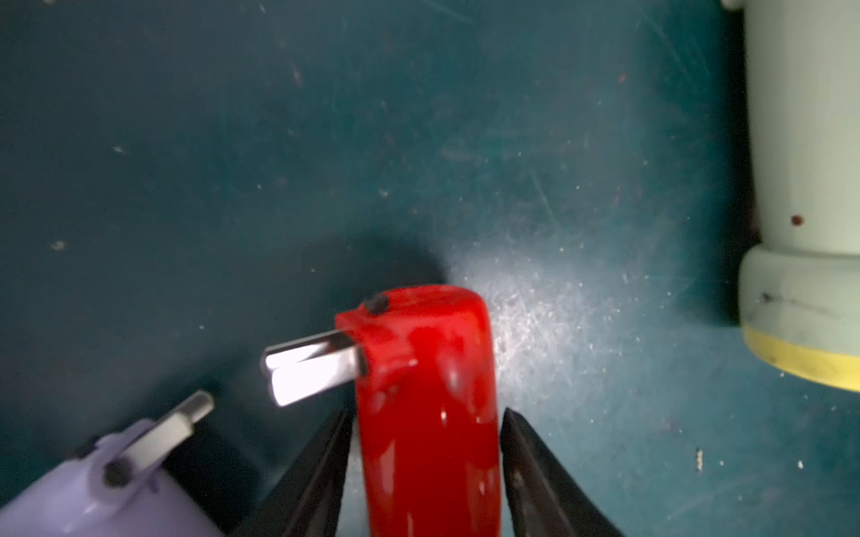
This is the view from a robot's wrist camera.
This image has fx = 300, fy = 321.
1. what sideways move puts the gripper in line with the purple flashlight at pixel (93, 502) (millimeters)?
left: 82mm
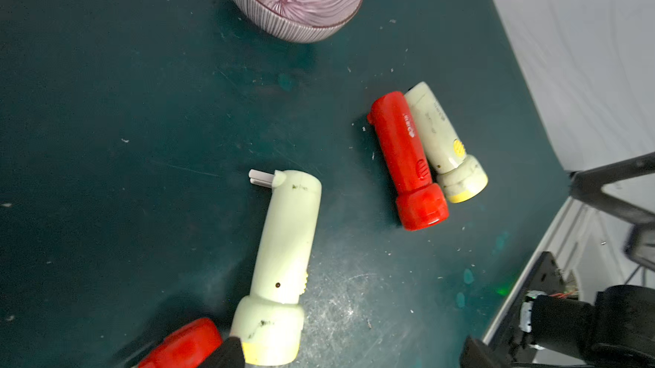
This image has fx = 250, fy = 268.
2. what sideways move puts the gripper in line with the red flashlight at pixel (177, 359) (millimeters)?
left: 98mm
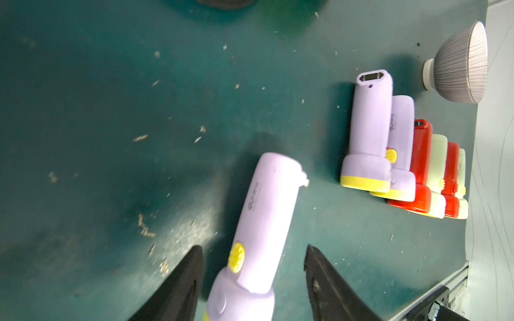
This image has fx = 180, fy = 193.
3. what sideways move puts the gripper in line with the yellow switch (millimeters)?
left: 12mm
